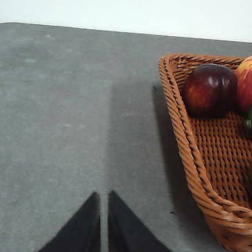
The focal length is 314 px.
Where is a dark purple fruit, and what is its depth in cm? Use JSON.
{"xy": [210, 89], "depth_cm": 35.4}
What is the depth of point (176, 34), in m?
0.70
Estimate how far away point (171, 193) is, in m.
0.28
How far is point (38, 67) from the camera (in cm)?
50.1
